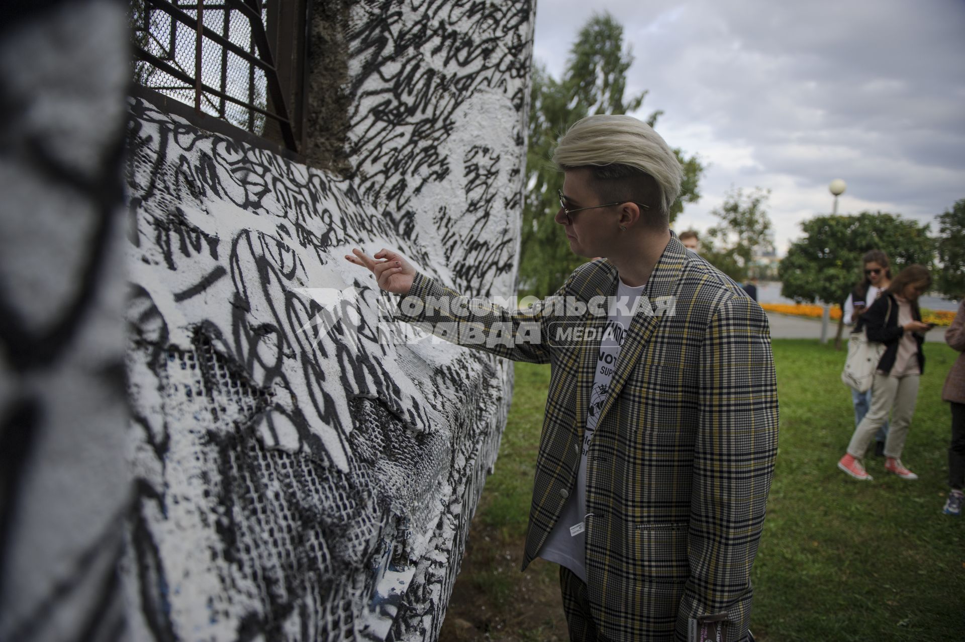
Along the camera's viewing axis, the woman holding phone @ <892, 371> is 4.94 m out.
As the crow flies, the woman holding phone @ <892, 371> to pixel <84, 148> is 5.42 m.
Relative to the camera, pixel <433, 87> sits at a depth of 3.50 m.
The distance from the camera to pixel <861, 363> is 5.13 m.
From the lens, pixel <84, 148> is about 1.17 m away.
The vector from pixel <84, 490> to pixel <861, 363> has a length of 5.42 m.
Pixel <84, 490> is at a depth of 1.16 m.
